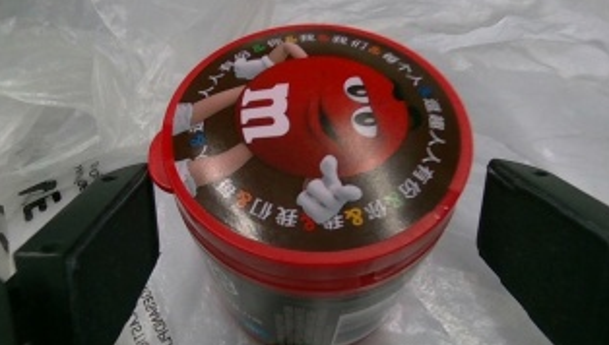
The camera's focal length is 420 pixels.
the surface at column 262, row 16 z-depth	122 millimeters
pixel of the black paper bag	not visible
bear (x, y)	no bear in view
tub pixel	column 313, row 185
